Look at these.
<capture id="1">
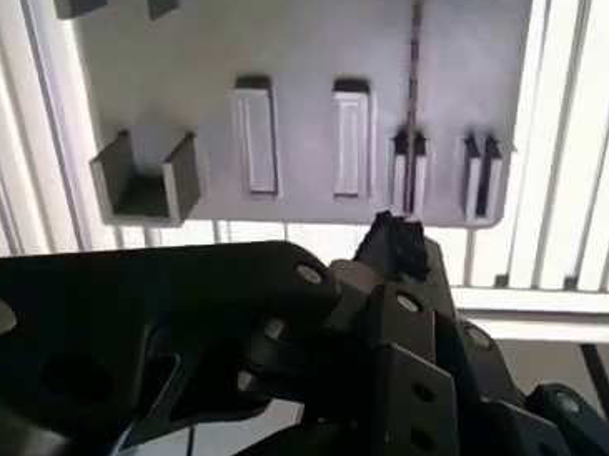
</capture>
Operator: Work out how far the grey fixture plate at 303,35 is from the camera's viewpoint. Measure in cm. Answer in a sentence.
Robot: Its depth is about 31.2 centimeters.
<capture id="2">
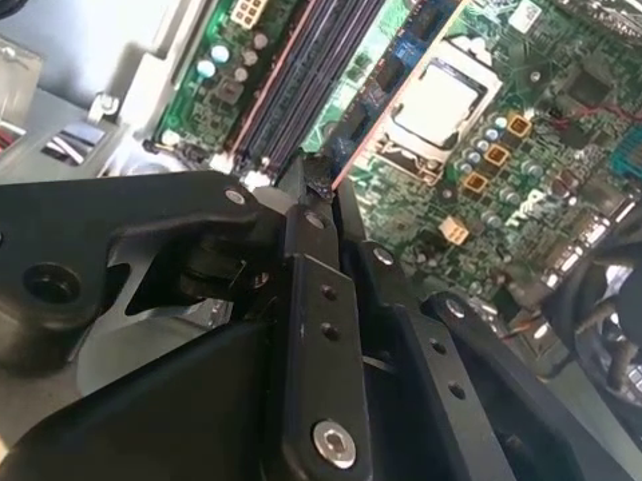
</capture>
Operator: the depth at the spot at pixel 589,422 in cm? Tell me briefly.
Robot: 26.0 centimeters from the camera.
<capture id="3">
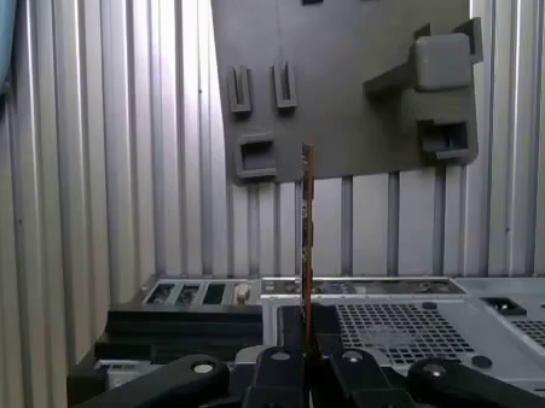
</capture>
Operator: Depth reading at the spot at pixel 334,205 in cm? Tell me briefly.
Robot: Somewhere near 39.8 centimeters.
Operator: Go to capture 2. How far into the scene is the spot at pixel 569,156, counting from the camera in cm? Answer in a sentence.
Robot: It's 29.7 centimeters away.
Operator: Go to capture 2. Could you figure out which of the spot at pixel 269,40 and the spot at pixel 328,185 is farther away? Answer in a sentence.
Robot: The spot at pixel 269,40 is further away.
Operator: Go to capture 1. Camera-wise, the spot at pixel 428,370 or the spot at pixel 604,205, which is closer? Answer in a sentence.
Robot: The nearer one is the spot at pixel 428,370.
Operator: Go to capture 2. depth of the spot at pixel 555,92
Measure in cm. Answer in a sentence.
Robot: It's 27.8 centimeters away.
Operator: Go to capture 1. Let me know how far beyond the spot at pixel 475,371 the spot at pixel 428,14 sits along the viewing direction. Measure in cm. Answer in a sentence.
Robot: The spot at pixel 428,14 sits 19.4 centimeters further back.
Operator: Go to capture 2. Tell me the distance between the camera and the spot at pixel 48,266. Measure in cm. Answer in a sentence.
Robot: Its depth is about 7.1 centimeters.
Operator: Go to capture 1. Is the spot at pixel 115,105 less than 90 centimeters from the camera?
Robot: yes
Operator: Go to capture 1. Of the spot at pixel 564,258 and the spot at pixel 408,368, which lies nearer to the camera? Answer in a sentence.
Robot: The nearer one is the spot at pixel 408,368.
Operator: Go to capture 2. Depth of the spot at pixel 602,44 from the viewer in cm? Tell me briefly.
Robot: Depth: 26.7 centimeters.
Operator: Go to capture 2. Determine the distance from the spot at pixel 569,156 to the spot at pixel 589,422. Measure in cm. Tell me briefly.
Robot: ~13.9 centimeters
